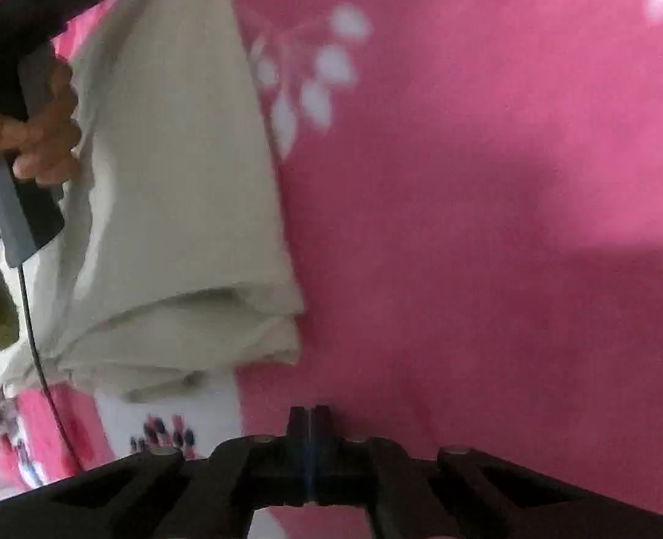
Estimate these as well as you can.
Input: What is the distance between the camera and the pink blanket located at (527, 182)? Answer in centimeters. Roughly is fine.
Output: 12 cm
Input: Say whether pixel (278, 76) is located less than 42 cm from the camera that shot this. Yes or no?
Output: yes
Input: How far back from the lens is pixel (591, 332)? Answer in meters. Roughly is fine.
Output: 0.11 m
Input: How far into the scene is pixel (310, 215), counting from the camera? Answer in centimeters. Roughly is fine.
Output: 17 cm
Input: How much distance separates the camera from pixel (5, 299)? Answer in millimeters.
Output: 256 mm
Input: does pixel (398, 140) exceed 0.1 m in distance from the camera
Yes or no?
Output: yes
